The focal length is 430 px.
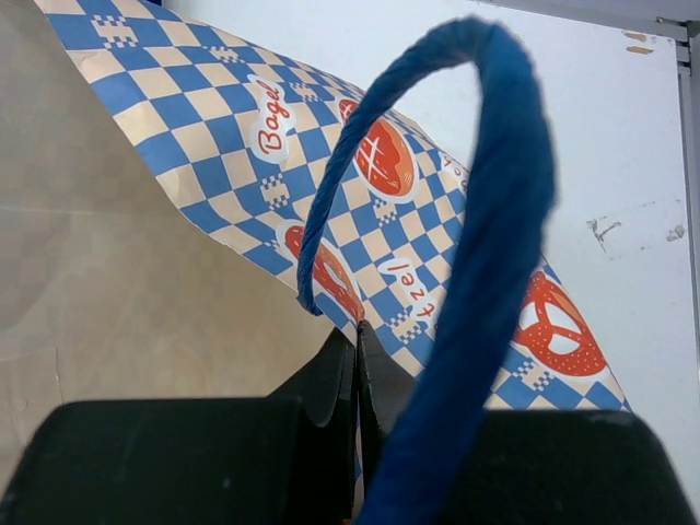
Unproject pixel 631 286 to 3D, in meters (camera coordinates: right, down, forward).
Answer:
(0.267, 0.016, 0.416)

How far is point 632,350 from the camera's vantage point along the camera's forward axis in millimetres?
400

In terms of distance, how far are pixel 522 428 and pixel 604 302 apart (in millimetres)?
438

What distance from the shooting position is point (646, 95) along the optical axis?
18.70 inches

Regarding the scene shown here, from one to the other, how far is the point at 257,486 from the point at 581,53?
0.58 metres

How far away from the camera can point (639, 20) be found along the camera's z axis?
1.680 ft

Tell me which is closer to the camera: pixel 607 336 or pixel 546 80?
pixel 607 336

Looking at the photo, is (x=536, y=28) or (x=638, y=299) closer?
(x=638, y=299)

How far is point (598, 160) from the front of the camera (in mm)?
449

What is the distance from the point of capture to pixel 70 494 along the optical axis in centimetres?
3.0

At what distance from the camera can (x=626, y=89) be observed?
0.47m

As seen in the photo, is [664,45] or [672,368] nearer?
[672,368]

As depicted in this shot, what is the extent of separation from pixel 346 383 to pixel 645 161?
0.50 meters

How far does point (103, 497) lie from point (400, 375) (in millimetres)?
70

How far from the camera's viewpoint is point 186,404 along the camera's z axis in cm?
3.4

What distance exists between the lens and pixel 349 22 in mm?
466

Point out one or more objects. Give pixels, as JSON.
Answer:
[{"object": "tipped paper bag", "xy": [219, 120]}]

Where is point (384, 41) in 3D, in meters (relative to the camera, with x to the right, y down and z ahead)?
(0.028, -0.248, 0.463)
